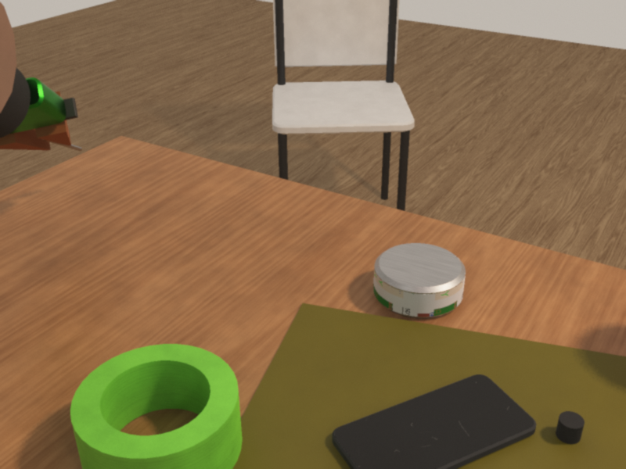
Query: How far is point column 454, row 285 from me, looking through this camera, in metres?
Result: 0.657 m
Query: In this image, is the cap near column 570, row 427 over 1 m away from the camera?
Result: no
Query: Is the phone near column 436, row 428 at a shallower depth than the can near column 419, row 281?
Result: yes
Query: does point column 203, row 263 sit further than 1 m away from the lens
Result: no
